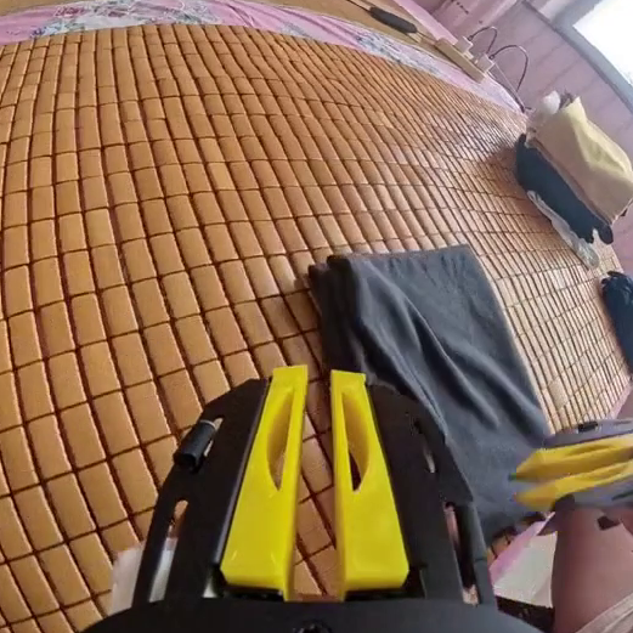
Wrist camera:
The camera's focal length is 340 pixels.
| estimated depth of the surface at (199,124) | 0.299 meters |
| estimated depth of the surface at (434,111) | 0.539 meters |
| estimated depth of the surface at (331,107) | 0.398 meters |
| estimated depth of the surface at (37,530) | 0.127 meters |
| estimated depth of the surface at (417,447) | 0.083 meters |
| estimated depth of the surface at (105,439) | 0.167 meters |
